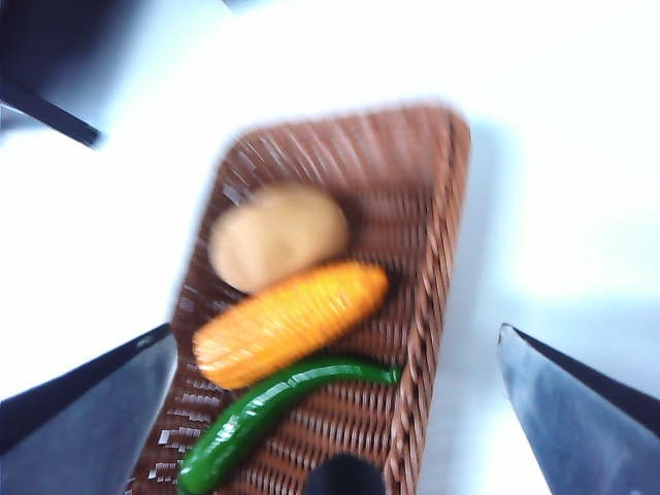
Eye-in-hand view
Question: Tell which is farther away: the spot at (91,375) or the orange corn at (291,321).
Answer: The orange corn at (291,321)

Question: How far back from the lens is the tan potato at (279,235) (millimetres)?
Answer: About 287 mm

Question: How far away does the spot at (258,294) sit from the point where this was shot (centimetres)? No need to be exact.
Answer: About 30 cm

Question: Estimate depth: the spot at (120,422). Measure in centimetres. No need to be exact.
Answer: About 8 cm

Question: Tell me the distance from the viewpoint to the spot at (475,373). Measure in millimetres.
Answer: About 276 mm

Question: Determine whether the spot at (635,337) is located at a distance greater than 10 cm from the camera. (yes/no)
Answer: Yes

